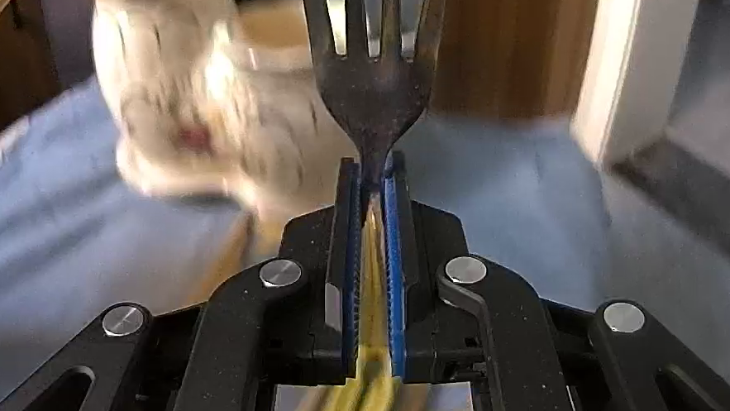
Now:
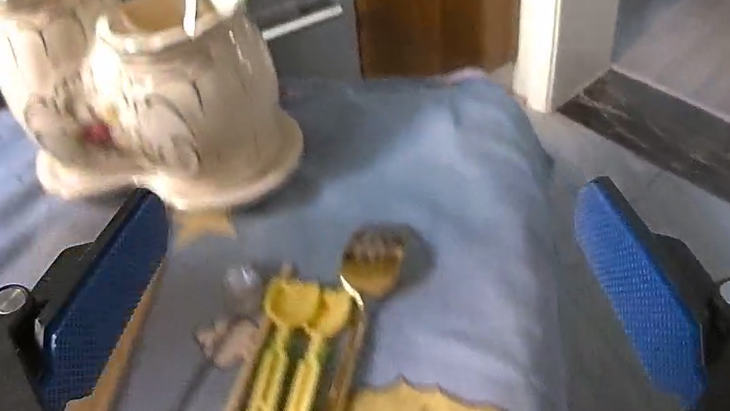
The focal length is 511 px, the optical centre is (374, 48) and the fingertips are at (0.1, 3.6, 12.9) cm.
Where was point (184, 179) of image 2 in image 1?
[280, 195]
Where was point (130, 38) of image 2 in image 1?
[251, 51]
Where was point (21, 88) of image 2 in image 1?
[123, 77]
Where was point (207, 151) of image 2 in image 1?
[309, 172]
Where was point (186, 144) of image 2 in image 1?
[292, 162]
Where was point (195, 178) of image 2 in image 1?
[292, 195]
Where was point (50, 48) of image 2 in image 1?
[163, 45]
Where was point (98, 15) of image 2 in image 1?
[217, 21]
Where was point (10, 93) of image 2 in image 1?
[109, 79]
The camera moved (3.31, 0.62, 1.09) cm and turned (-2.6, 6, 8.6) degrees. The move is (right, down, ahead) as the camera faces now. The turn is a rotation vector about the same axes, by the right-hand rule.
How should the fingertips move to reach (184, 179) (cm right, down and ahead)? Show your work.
Same point in image 1: (280, 195)
Lens distortion: too large to triangulate
Depth by eye ~ 25.4 cm
Right of the camera ~ -10.2 cm
Down from the camera ~ 7.1 cm
From the fingertips = (right, down, depth) - fingertips = (-10.2, 7.1, 25.4) - (0.1, 3.6, 12.9) = (-10.3, 3.5, 12.5) cm
Between the fingers? no
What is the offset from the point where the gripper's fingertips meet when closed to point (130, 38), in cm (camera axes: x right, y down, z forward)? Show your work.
Same point in image 1: (251, 51)
Lens distortion: too large to triangulate
Depth by eye ~ 22.1 cm
Right of the camera ~ -11.5 cm
Down from the camera ~ -0.5 cm
From the fingertips = (right, down, depth) - fingertips = (-11.5, -0.5, 22.1) - (0.1, 3.6, 12.9) = (-11.6, -4.1, 9.2) cm
Between the fingers? no
